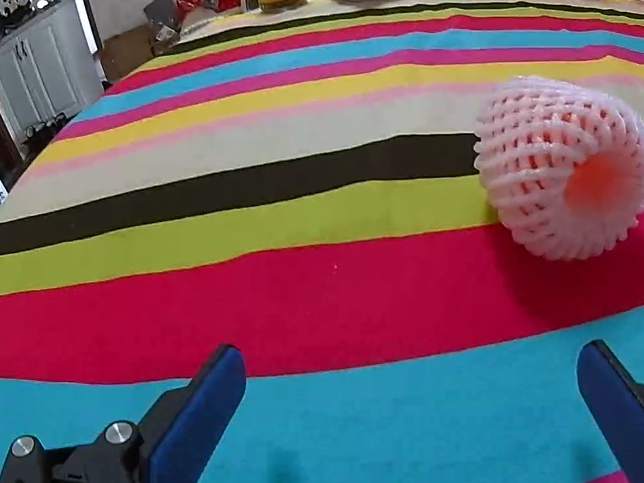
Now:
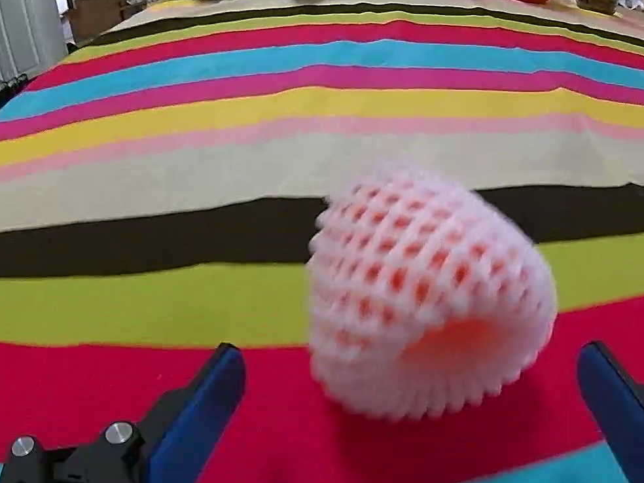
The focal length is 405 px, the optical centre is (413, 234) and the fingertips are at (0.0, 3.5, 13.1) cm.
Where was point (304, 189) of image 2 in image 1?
[429, 130]
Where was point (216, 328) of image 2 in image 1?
[380, 226]
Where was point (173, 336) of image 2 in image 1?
[339, 235]
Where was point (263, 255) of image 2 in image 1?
[409, 174]
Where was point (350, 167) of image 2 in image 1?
[459, 115]
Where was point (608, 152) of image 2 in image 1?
out of view
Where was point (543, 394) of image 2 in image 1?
out of view
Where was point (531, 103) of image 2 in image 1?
[585, 68]
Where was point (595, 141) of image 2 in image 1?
out of view
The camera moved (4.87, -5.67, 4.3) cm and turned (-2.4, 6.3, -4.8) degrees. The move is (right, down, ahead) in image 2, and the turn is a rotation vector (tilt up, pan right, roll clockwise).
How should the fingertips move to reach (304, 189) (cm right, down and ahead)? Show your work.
Match in image 1: (429, 130)
Lens distortion: small
Without the rotation = (429, 130) rotated by (2.4, -6.3, 4.8) degrees = (394, 112)
Shift in x = 394 - 304 = 90 px
Pixels from centre = 394 - 413 = -19 px
Depth = (focal length · move right - pixels from centre · move ahead) / shift = (405 · 4.87 - (-19) · 4.3) / 90 = (1972.35 - (-81.7)) / 90 = 2054.05 / 90 = 22.8 cm
Right of the camera ≈ -6.3 cm
Down from the camera ≈ -2.6 cm
From the fingertips = (right, down, depth) - fingertips = (-6.3, -2.6, 22.8) - (0.0, 3.5, 13.1) = (-6.3, -6.1, 9.7) cm
If I closed now, would that point be between the fingertips? no
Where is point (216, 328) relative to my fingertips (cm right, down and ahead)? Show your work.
Match in image 1: (380, 226)
Lens distortion: too large to triangulate
Depth by eye ≈ 15.9 cm
Right of the camera ≈ -8.6 cm
Down from the camera ≈ 4.1 cm
From the fingertips = (right, down, depth) - fingertips = (-8.6, 4.1, 15.9) - (0.0, 3.5, 13.1) = (-8.6, 0.6, 2.8) cm
If I closed now, would that point be between the fingertips? no
